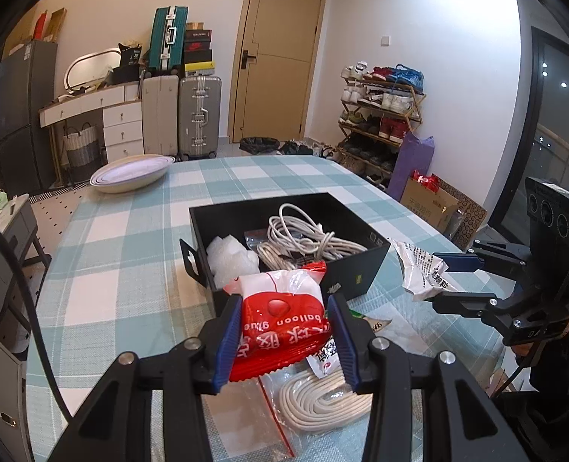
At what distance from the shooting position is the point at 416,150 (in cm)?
122.1

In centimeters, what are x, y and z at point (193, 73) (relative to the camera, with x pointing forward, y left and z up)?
(146.1, 73.8, 128.7)

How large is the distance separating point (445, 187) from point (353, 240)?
1426 millimetres

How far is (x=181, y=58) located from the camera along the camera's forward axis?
132.6cm

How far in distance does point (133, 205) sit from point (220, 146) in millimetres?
2081

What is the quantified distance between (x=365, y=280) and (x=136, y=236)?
309 mm

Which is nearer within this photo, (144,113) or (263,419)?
(263,419)

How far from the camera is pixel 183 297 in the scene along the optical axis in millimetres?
218

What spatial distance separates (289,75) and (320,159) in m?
2.095

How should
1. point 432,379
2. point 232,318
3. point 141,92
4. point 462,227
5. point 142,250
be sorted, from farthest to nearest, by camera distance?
point 141,92, point 462,227, point 142,250, point 232,318, point 432,379

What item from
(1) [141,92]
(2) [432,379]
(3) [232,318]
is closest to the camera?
(2) [432,379]

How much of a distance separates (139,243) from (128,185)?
17.4 cm

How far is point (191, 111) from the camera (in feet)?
5.148

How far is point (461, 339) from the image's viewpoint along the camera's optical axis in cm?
20.0

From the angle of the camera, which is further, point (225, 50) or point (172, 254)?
point (225, 50)

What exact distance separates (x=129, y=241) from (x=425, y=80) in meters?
1.883

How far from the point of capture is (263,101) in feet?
7.337

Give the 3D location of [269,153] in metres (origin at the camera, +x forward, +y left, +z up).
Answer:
(1.344, 0.090, 0.470)

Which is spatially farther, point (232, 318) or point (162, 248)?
point (162, 248)

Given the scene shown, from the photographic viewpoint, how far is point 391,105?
127.5 centimetres

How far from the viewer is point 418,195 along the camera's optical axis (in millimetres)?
1202

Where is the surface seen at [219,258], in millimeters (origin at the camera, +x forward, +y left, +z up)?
(205, 60, -25)

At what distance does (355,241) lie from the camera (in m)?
0.260
